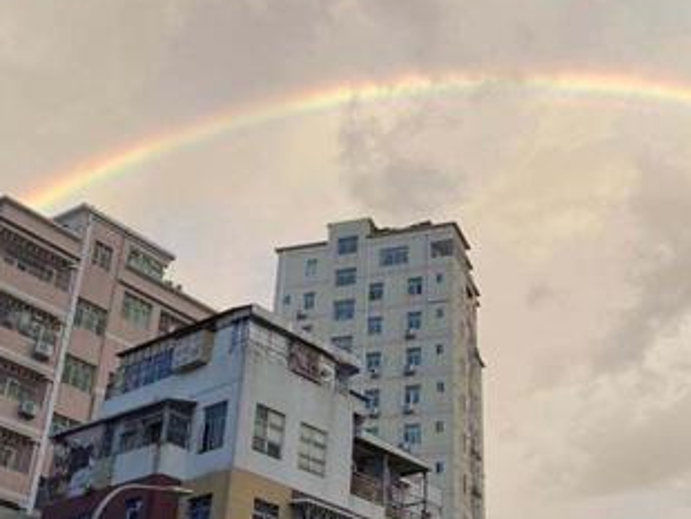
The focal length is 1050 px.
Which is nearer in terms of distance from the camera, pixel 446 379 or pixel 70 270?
pixel 70 270

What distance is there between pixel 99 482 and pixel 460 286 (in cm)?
4210

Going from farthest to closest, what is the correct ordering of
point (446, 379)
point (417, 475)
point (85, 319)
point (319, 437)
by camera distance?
point (446, 379), point (85, 319), point (417, 475), point (319, 437)

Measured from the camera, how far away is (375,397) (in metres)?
72.4

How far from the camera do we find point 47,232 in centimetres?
5364

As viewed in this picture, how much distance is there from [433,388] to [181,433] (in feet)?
122

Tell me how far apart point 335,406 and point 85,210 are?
2384cm

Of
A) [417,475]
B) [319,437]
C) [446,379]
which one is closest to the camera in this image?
[319,437]

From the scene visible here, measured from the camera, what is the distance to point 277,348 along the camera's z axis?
37.1 m

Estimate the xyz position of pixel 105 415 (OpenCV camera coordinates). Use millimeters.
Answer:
(-8605, 5614, 38233)

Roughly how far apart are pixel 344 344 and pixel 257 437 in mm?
40839

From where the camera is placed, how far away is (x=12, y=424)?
164 feet

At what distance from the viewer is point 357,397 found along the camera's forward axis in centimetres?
4042

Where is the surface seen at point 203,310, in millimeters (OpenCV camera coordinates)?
(-8189, 2974, 61318)

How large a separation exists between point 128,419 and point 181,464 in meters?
3.51

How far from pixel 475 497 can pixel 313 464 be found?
36542 mm

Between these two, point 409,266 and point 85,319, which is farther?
point 409,266

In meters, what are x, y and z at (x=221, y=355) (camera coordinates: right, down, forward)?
(-4.24, 3.30, 36.36)

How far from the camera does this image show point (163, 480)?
34331 millimetres

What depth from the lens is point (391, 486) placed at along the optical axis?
4121cm

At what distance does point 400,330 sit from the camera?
243 feet

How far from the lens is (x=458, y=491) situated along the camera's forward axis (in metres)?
67.5

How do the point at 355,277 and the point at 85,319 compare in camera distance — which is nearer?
the point at 85,319
